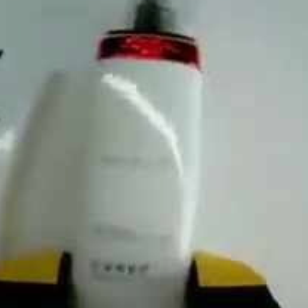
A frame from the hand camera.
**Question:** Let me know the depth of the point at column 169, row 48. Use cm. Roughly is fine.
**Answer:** 10 centimeters

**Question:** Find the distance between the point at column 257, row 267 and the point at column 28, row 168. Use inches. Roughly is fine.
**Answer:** 4 inches

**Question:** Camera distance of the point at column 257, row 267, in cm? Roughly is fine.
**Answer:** 13 centimeters

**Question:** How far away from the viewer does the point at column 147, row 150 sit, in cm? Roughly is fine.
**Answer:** 9 centimeters

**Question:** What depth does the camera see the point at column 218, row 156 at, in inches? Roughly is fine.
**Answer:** 5 inches

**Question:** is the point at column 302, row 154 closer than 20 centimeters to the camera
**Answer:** Yes

